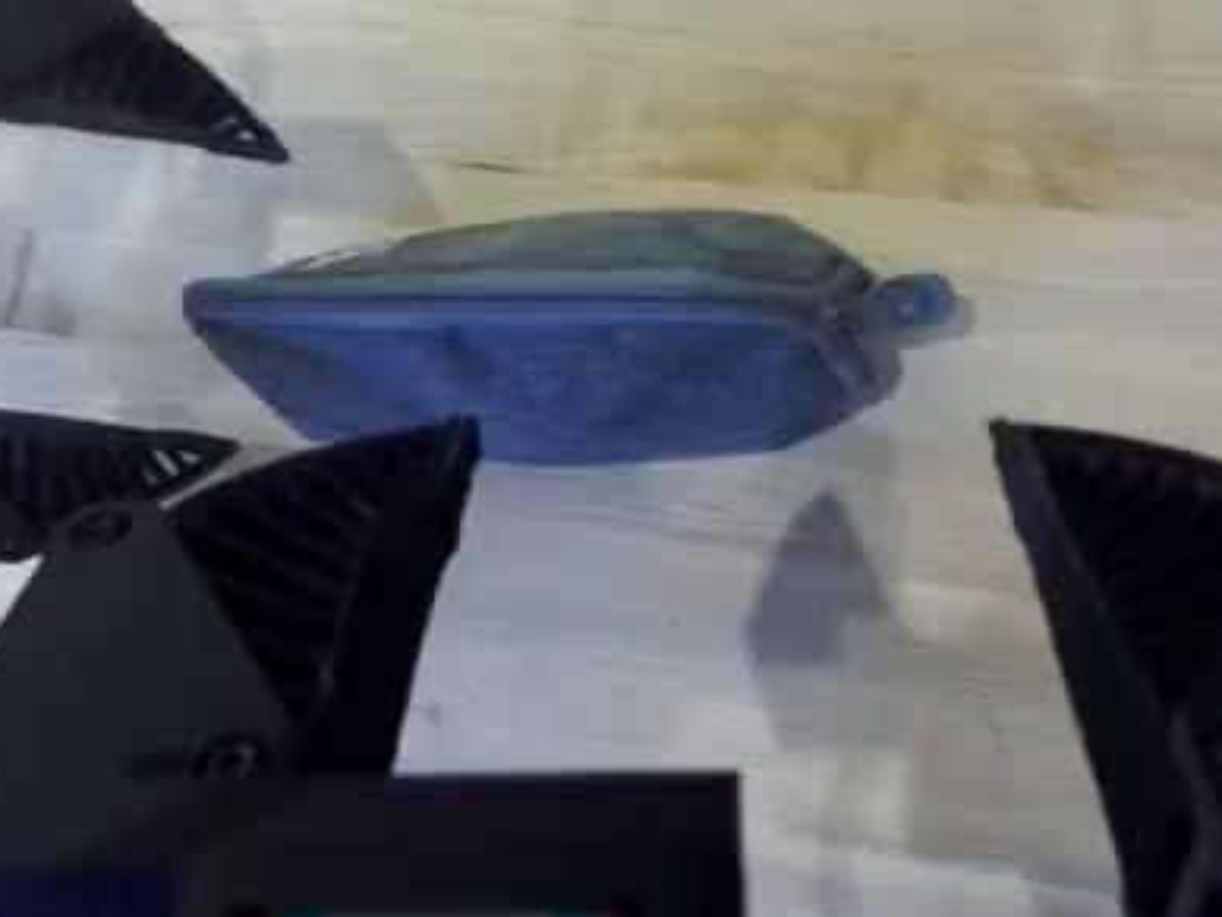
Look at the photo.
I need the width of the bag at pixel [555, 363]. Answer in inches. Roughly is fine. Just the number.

3

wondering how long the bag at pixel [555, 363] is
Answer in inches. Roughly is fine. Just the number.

10

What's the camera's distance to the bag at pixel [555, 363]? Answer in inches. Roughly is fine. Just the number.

14

